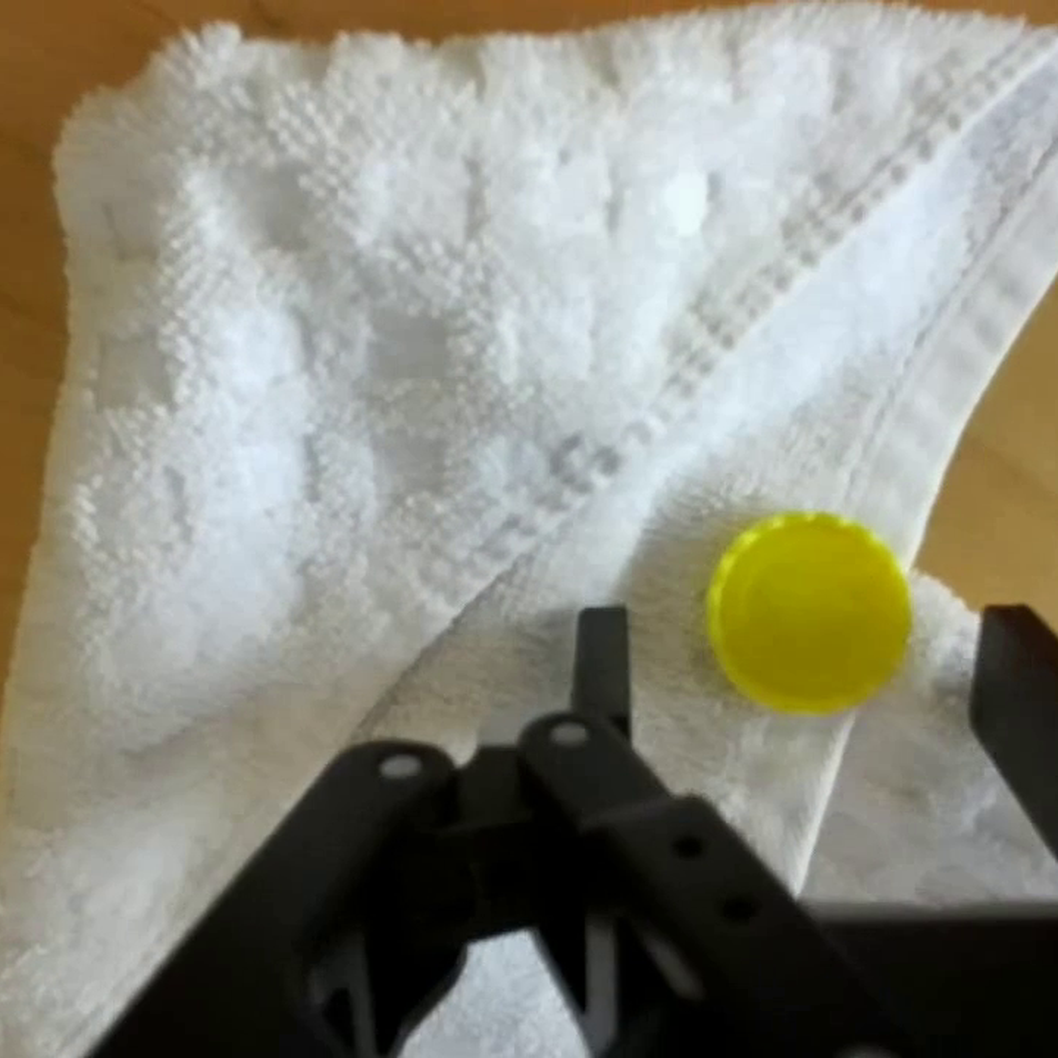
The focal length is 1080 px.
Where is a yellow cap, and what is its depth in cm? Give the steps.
Pixel: (810, 614)
Endpoints: (706, 612), (911, 612)
Size in pixels = 911 − 706 = 205 px
Actual size ≈ 3.1 cm
Depth = focal length × actual size / size in pixels = 1080 × 3.1 / 205 = 16.3 cm
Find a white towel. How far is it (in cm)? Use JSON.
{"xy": [256, 484], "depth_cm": 13.5}
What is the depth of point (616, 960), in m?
0.102
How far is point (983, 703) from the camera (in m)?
0.165
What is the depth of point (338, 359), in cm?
13.2
